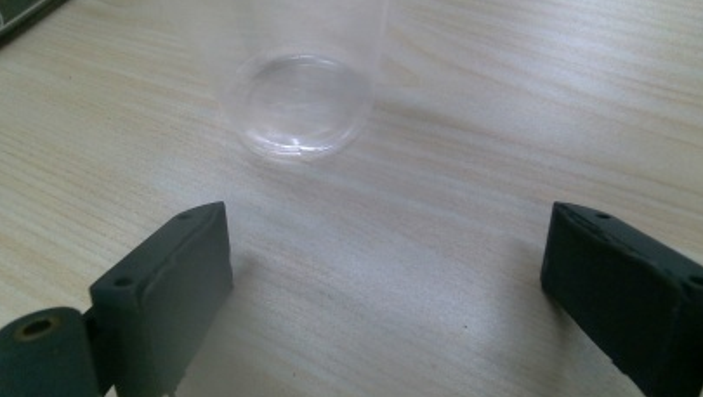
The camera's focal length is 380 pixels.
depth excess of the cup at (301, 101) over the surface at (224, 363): 38 millimetres
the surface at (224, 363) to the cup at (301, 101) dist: 86 millimetres
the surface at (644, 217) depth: 111 millimetres
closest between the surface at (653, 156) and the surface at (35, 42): the surface at (653, 156)
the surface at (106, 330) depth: 57 millimetres
